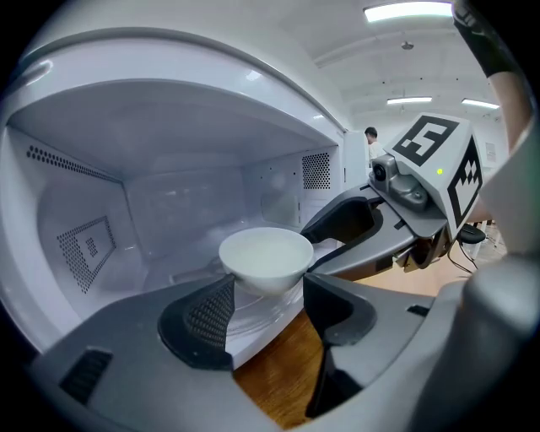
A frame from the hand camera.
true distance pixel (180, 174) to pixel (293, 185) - 244 mm
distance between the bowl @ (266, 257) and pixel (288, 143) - 152 mm
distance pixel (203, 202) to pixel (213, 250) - 125 mm
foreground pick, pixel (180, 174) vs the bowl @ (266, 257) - the bowl @ (266, 257)
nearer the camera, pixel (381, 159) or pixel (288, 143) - pixel (381, 159)
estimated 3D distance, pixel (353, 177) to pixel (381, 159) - 97 mm
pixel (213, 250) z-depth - 242 mm
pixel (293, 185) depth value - 233 mm
